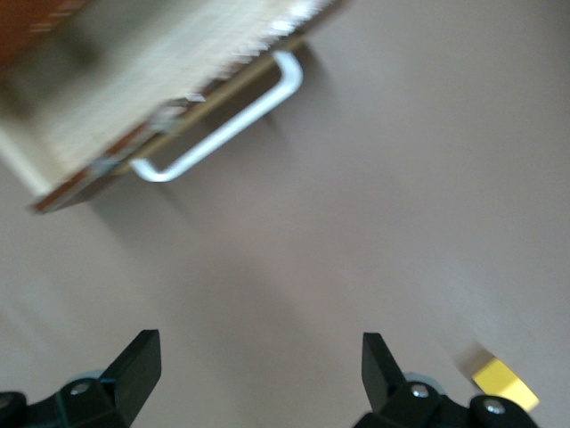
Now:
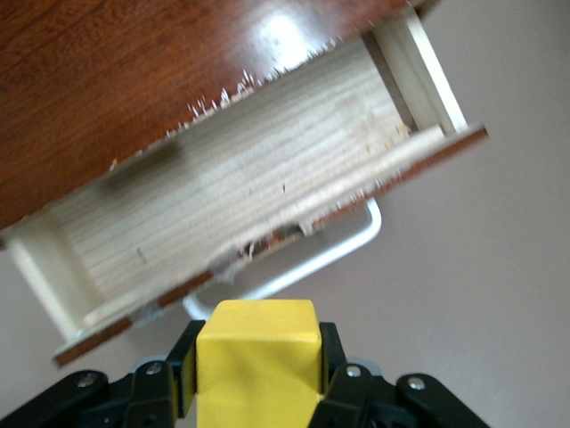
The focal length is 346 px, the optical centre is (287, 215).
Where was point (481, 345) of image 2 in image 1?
[433, 212]
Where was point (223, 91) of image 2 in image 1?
out of view
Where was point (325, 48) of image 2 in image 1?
out of view
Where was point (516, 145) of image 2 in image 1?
[447, 13]
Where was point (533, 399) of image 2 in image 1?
[485, 255]
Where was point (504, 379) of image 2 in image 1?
[458, 240]
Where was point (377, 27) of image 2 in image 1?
out of view
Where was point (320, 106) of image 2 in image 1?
out of view
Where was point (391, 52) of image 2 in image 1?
out of view
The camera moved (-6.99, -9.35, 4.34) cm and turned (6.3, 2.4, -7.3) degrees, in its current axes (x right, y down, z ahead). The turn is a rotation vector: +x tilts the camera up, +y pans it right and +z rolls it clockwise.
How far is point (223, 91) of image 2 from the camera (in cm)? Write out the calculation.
Same point in image 1: out of view, so can't triangulate
Depth ≈ 19.7 cm
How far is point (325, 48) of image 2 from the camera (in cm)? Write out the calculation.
Same point in image 1: out of view, so can't triangulate
Depth ≈ 19.9 cm
